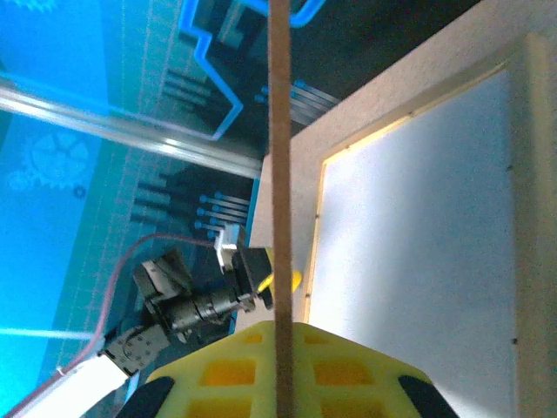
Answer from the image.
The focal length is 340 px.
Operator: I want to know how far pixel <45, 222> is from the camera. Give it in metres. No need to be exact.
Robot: The depth is 0.78 metres.
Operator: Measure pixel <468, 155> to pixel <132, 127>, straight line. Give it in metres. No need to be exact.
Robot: About 0.78 metres.
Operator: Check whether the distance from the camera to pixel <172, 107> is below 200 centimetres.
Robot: Yes
